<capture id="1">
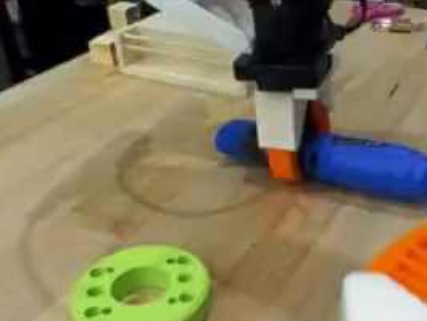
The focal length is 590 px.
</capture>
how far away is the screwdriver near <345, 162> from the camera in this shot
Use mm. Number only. 488
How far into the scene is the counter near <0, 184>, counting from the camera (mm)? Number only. 563
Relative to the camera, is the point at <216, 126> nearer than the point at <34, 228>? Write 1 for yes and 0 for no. 0
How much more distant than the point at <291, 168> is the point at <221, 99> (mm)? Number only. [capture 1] 189
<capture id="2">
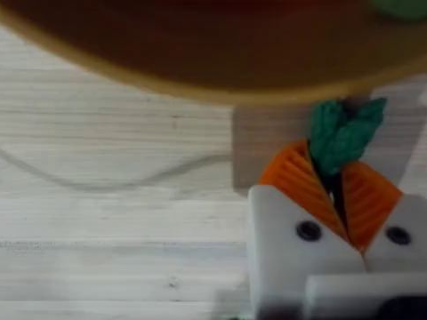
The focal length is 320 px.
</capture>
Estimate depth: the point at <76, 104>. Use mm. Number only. 181
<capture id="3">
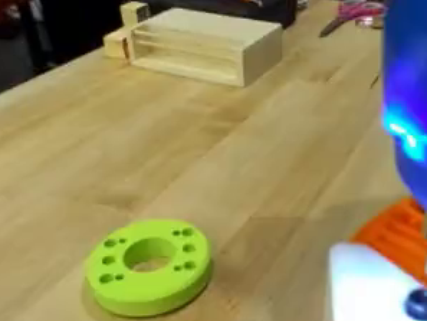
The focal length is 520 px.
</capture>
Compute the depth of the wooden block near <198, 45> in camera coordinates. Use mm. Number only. 717
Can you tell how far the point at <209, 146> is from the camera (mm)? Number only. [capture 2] 187
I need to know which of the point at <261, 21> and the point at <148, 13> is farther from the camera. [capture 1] point at <148, 13>
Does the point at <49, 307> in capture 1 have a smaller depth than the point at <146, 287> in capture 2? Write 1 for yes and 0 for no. 0
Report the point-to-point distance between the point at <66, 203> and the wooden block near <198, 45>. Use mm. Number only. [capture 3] 310
